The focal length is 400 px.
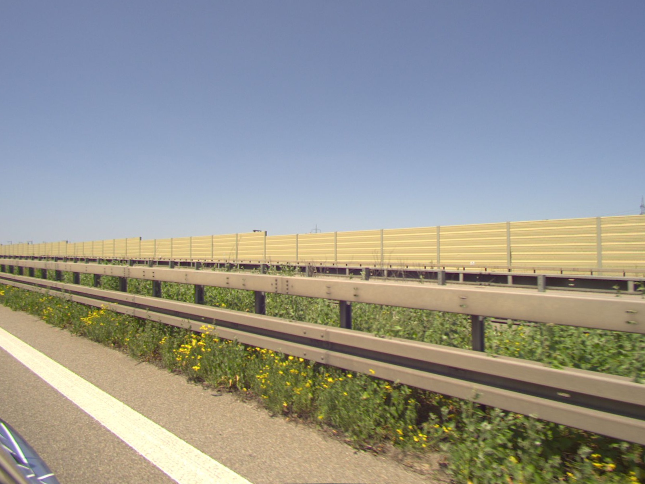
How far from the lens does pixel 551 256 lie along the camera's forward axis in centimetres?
2425

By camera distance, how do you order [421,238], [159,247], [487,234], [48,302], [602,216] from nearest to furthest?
[48,302] → [602,216] → [487,234] → [421,238] → [159,247]

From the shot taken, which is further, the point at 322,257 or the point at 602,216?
the point at 322,257

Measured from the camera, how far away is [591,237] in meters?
22.9

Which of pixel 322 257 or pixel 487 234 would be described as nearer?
pixel 487 234

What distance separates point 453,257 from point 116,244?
59.9m

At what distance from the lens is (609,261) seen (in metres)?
22.3

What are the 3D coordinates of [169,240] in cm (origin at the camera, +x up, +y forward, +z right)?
(26, 5665, -2125)

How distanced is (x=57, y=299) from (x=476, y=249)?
24.3 m

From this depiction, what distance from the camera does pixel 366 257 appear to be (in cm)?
3371

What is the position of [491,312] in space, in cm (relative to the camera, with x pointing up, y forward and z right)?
(-48, 277, 118)

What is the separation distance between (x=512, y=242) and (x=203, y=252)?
36.9m

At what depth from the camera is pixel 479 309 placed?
9.20ft

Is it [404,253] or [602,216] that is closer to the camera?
[602,216]

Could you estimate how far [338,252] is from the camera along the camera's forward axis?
3584cm

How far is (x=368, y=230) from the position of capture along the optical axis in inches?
1324

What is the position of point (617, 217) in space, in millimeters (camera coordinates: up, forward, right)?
(1336, 22083, 16518)

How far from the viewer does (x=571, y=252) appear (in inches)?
927

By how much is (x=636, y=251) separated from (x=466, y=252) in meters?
9.52

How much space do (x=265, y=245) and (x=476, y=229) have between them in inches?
892

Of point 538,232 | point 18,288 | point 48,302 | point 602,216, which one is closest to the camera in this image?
point 48,302

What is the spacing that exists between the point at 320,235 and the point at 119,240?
45.5 metres

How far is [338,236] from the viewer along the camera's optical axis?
118 ft
